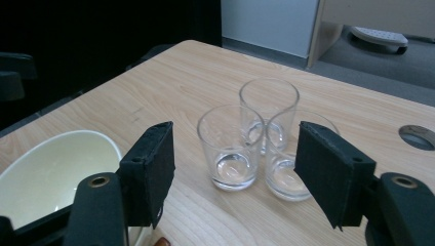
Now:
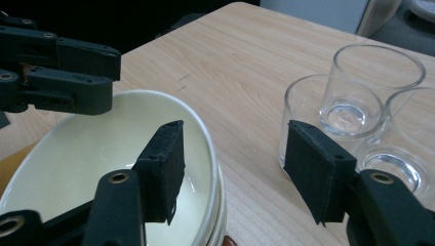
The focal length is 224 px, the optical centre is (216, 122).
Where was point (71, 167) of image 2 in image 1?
[27, 193]
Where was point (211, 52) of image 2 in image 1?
[163, 87]
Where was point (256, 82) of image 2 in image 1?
[198, 110]
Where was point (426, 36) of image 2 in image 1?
[366, 54]
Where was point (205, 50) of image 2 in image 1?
[157, 85]
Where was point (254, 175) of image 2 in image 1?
[189, 187]
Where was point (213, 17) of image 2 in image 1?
[167, 55]
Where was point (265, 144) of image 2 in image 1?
[200, 161]
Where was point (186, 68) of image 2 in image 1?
[140, 102]
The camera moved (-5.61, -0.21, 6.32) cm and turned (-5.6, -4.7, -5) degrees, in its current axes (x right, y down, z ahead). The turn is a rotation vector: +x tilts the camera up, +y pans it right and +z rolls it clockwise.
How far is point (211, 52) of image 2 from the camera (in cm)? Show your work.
Match in image 1: (163, 87)
Lens distortion: small
Corrected for the turn = (163, 87) rotated by (5.6, 4.7, 5) degrees = (185, 61)
Parallax in x = 185 - 211 = -26 px
Pixels from centre = 185 - 216 = -31 px
Depth = (focal length × move right - pixels from centre × move ahead) / parallax = (224 × (-5.61) - (-31) × 6.32) / (-26) = (-1256.64 - (-195.92)) / (-26) = -1060.72 / (-26) = 40.8 cm
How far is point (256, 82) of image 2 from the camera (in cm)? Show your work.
Match in image 1: (198, 110)
Lens distortion: small
Corrected for the turn = (198, 110) rotated by (5.6, 4.7, 5) degrees = (218, 87)
Parallax in x = 218 - 256 = -38 px
Pixels from centre = 218 - 216 = 2 px
Depth = (focal length × move right - pixels from centre × move ahead) / parallax = (224 × (-5.61) - 2 × 6.32) / (-38) = (-1256.64 - 12.64) / (-38) = -1269.28 / (-38) = 33.4 cm
